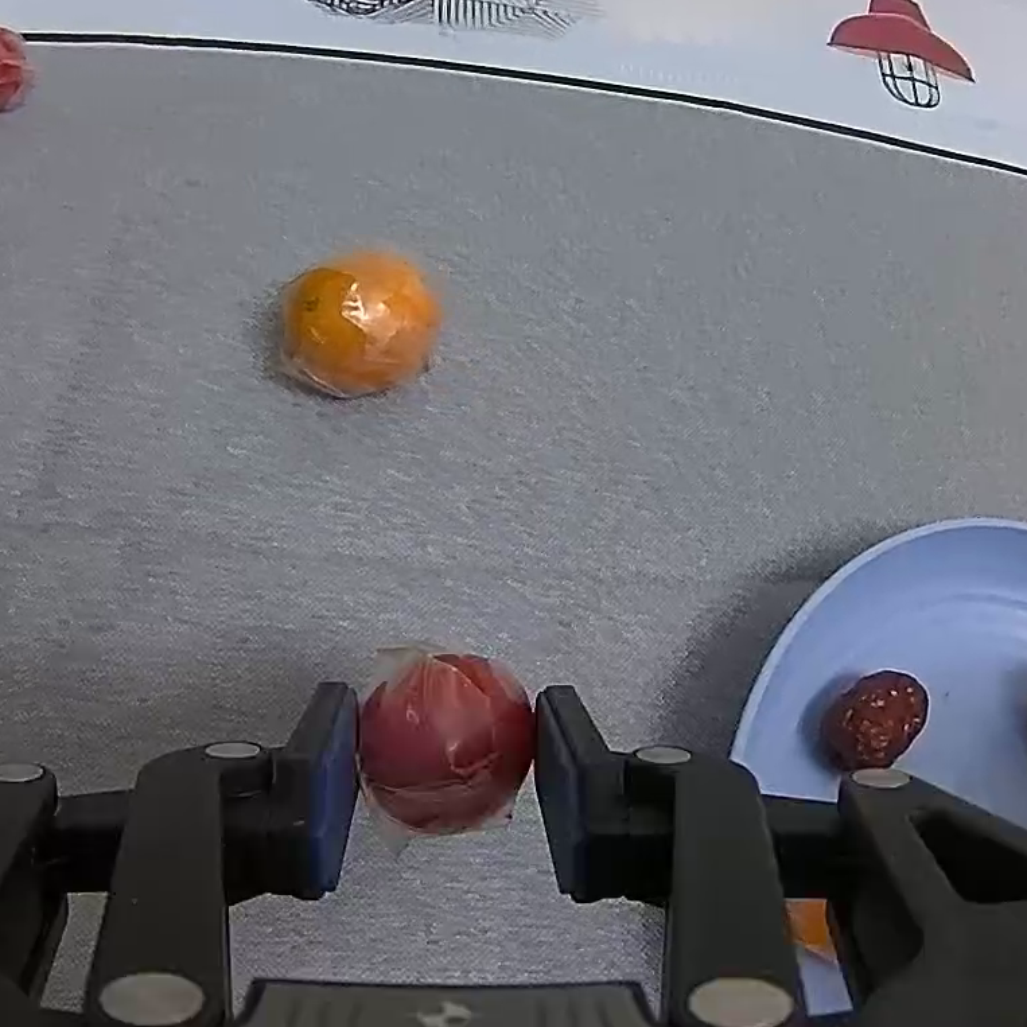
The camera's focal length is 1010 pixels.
The orange fruit at (358, 316) is approximately 4.2 cm in width.
The orange fruit at (358, 316) sits 25.6 cm from the camera.
